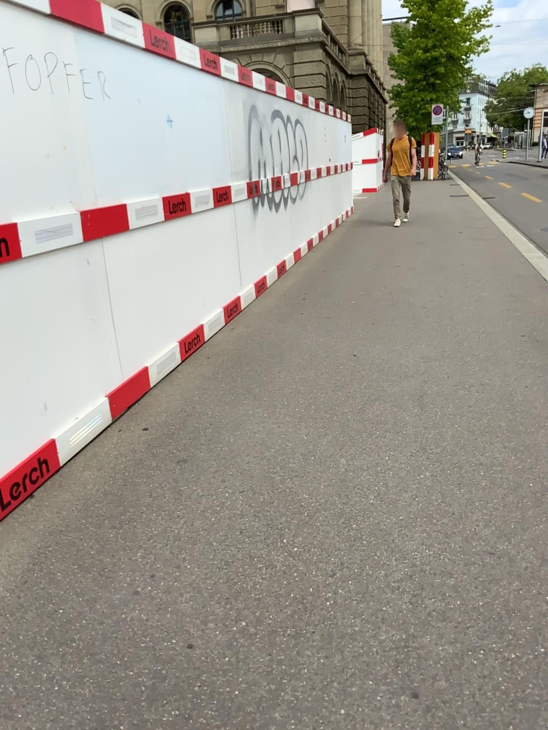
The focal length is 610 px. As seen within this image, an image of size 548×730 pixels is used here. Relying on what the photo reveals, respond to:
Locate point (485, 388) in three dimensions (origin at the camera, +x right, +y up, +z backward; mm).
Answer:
(1250, -149, -3605)

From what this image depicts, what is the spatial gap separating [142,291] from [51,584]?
202 centimetres

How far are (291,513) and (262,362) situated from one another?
1.86 meters

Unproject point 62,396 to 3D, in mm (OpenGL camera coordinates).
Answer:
(-1008, -159, -2875)

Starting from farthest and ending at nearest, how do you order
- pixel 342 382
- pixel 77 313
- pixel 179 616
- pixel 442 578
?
pixel 342 382 > pixel 77 313 > pixel 442 578 > pixel 179 616

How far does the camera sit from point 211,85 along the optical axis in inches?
185

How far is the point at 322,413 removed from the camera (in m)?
3.32

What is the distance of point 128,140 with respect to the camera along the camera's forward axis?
11.4 ft

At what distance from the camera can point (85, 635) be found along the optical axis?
1824mm

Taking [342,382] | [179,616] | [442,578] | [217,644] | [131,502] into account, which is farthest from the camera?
[342,382]

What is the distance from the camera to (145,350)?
3723 millimetres

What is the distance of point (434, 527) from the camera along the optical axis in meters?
2.29

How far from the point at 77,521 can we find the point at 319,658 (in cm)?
116

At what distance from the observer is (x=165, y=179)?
3.97 metres

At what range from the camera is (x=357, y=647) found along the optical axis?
1745 millimetres

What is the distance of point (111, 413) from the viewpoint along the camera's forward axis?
10.8 ft

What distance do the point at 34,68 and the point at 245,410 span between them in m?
1.93

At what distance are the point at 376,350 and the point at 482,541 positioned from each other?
87.2 inches

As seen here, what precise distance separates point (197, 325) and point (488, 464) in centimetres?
250

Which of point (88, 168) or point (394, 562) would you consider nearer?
point (394, 562)

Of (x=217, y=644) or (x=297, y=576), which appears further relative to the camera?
(x=297, y=576)

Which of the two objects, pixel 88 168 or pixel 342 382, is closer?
pixel 88 168

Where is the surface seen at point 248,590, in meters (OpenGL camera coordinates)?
(-0.09, -0.75, -1.99)
